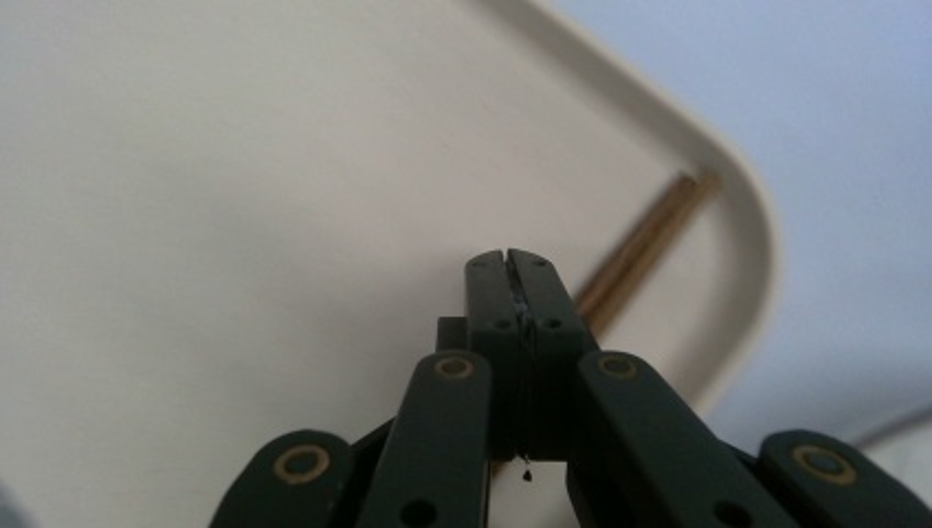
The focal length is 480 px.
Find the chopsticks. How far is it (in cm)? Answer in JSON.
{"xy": [649, 236], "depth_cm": 11.8}
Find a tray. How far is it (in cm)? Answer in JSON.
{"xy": [218, 218], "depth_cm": 12.1}
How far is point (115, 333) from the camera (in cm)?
12.0
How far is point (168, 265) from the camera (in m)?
0.121
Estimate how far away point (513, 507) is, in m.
0.098
